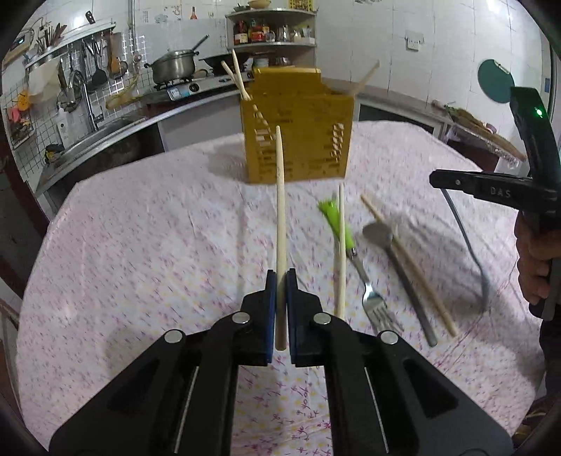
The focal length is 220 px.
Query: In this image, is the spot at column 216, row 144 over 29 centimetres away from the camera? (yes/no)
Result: yes
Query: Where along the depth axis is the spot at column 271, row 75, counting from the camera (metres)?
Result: Its depth is about 0.268 metres.
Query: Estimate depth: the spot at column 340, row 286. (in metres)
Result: About 0.191 metres.
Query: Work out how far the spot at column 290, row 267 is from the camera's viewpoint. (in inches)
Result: Maybe 8.3 inches.
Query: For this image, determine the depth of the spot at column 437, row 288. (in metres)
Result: Somewhere near 0.181 metres.
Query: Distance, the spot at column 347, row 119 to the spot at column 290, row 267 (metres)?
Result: 0.213 metres
